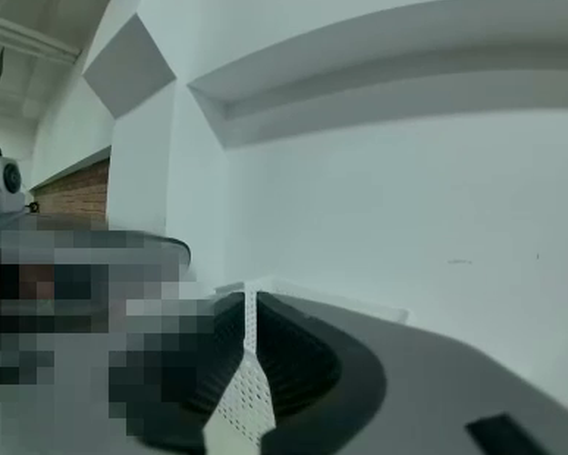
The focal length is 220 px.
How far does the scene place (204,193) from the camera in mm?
557

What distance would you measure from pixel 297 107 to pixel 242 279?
47.4 centimetres

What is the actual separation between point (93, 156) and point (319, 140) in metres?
1.158

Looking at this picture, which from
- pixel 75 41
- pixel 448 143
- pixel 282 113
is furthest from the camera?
pixel 75 41

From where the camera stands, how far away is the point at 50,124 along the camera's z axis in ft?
5.282

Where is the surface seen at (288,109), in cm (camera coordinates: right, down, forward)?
(1.8, -29.9, 51.5)

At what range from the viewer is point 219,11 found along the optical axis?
1.310ft

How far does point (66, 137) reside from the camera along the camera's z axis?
1.140 m

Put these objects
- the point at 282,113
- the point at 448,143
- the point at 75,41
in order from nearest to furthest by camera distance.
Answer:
the point at 448,143
the point at 282,113
the point at 75,41

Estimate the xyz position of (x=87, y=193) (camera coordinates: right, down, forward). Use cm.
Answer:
(-136.9, -19.5, 118.2)

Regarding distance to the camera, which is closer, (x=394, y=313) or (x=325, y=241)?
(x=394, y=313)

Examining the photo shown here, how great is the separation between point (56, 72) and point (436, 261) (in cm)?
395.7

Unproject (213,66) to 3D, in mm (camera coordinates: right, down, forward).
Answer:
(-158, -374, 416)

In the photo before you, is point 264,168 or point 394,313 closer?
point 394,313

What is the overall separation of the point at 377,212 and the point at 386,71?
315mm

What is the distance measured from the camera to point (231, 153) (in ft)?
1.971

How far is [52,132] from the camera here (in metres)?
1.503

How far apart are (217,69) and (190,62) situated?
0.386ft

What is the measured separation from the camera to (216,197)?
0.599m

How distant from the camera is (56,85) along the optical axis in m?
1.719

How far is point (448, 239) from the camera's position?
0.393 meters

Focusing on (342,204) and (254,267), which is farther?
(254,267)

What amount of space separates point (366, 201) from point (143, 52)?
2.158 ft
